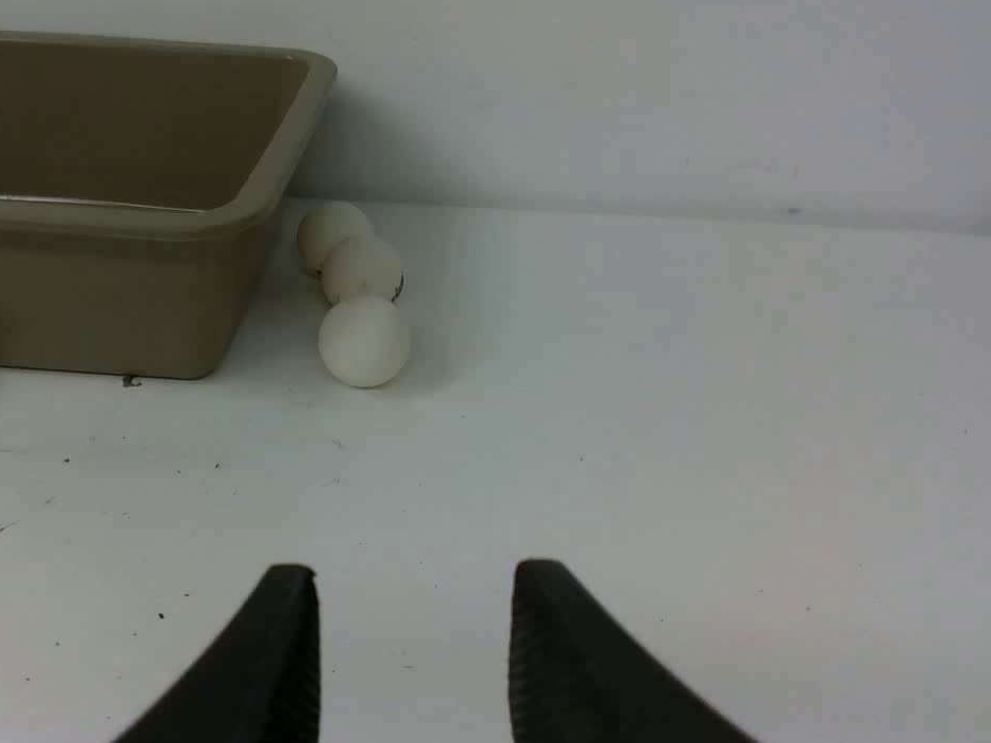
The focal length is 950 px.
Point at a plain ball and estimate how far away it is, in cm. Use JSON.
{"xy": [336, 222], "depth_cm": 48.5}
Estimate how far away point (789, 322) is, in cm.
47.6
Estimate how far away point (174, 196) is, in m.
0.56
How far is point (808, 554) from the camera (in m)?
0.34
